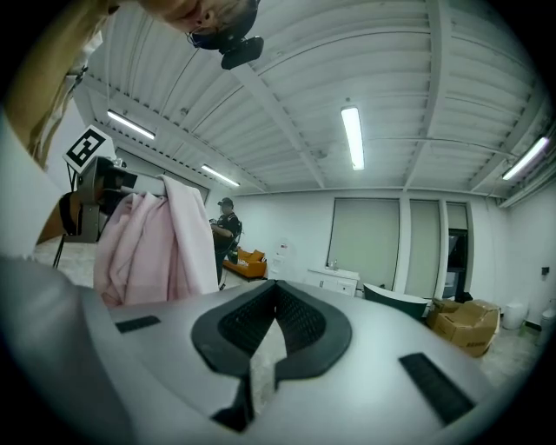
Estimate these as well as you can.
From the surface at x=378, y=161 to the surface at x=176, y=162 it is 17.5 feet.
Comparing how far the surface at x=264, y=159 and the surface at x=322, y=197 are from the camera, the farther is the surface at x=322, y=197.
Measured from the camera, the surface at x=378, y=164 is 6.5 feet away.
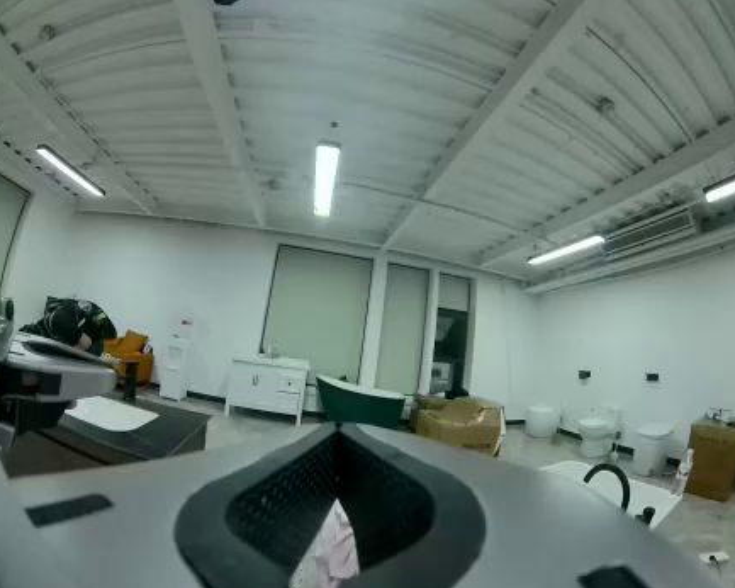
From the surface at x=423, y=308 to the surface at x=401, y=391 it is 4.6 feet.
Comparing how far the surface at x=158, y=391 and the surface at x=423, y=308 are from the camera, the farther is the surface at x=423, y=308.
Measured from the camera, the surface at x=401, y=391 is 12.8 feet away.
